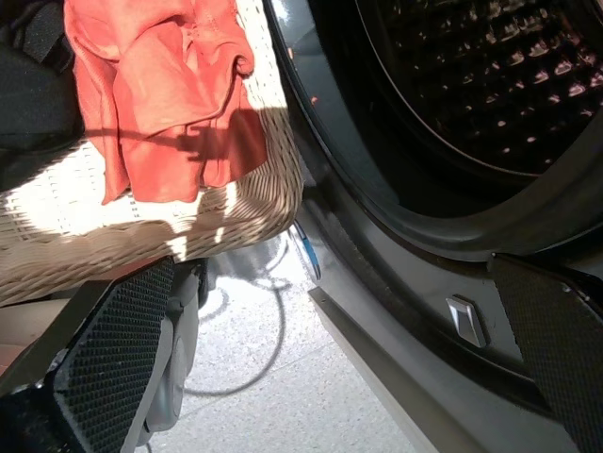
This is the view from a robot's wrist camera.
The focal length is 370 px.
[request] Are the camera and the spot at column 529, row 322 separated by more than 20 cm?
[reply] no
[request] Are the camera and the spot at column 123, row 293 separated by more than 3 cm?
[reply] yes
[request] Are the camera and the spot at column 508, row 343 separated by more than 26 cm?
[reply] no
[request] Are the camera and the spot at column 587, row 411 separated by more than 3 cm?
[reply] yes
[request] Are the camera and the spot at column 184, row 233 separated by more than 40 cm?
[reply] no
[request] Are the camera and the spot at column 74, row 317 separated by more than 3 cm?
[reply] yes
